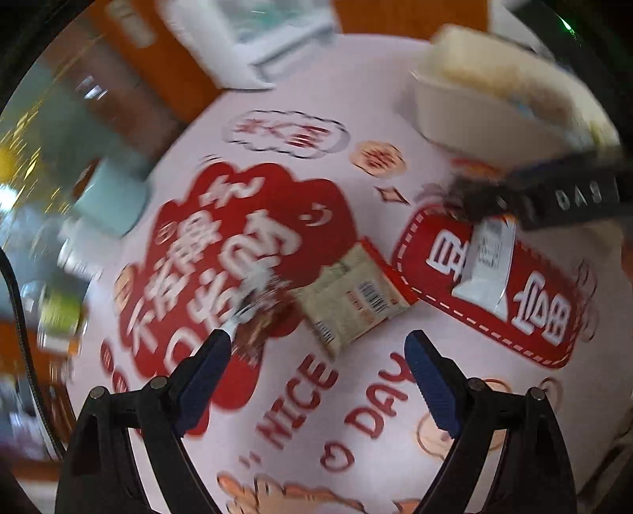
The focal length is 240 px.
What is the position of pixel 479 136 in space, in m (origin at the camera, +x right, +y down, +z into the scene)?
(0.155, -0.124, 0.165)

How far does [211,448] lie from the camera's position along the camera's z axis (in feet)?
0.59

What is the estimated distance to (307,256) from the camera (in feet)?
0.71

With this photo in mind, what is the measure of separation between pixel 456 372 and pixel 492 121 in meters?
0.20

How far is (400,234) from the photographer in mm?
197

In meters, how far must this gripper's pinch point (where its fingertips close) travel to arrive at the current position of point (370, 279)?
0.07

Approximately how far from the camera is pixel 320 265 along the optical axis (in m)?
0.21

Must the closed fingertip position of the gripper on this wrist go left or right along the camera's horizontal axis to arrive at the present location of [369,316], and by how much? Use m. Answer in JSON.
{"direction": "right", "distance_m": 0.040}

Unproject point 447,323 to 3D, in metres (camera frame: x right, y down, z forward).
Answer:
(0.101, 0.042, 0.163)

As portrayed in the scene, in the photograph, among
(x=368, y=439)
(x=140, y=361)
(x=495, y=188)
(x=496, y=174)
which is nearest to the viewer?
(x=495, y=188)

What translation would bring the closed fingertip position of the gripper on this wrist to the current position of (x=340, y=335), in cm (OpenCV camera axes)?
(1.9, 1.4, 4.0)

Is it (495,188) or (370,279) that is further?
(370,279)

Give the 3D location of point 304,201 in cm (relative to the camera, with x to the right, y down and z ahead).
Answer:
(-1.0, -6.6, 23.6)

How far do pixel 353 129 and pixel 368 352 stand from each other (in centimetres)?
24.3

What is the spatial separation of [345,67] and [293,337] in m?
0.43

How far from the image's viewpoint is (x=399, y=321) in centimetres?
17.5

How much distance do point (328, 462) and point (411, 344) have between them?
134 millimetres

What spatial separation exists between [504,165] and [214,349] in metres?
0.28

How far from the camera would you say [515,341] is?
0.453 feet

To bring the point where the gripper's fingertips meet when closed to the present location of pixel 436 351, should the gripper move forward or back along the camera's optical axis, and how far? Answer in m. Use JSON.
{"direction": "back", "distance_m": 0.041}

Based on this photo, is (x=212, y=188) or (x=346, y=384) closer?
(x=346, y=384)

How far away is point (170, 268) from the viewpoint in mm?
266

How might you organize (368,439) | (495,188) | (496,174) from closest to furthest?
(495,188) → (368,439) → (496,174)

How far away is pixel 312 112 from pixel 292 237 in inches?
7.61

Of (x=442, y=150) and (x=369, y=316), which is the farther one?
(x=442, y=150)

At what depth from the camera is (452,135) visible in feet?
0.62

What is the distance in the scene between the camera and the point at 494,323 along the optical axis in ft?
0.49
